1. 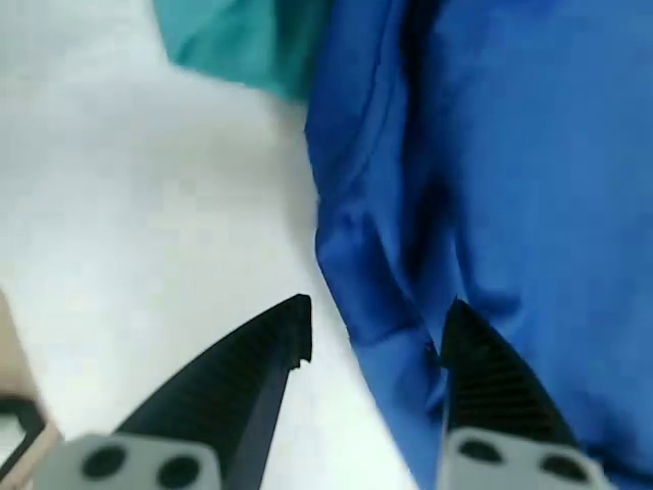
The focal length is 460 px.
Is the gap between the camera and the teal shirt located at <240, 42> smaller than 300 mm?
Yes
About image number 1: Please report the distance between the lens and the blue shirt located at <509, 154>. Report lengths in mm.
174 mm
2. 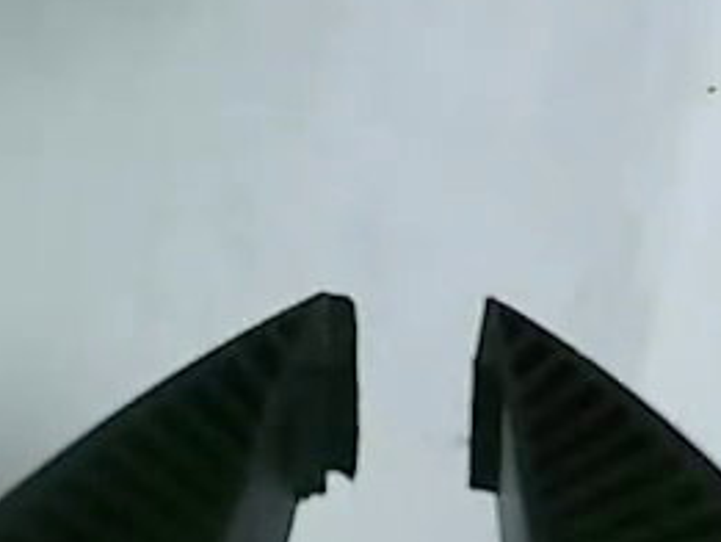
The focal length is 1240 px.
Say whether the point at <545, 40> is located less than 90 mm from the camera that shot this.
No
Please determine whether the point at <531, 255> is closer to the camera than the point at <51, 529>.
No
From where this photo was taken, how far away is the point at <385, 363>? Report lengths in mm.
212 mm
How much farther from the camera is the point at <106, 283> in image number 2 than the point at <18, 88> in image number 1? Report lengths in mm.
50 mm
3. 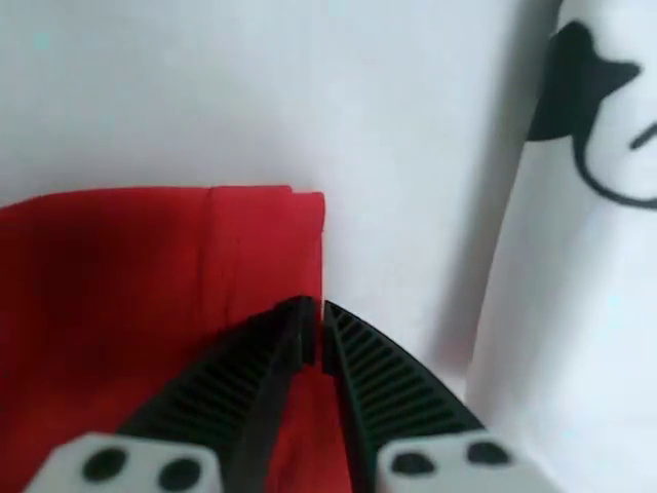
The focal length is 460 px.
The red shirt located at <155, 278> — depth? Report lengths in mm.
113 mm
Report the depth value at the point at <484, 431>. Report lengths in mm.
82 mm
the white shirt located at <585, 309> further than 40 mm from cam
Yes
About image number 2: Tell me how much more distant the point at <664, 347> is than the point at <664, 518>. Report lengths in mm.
110 mm
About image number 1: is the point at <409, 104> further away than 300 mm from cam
No
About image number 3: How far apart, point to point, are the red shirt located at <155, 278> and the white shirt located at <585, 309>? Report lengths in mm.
98 mm
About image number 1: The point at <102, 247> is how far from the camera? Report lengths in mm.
171 mm
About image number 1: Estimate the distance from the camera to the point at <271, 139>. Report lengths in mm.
165 mm
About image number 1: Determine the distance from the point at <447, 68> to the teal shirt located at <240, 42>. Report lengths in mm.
72 mm
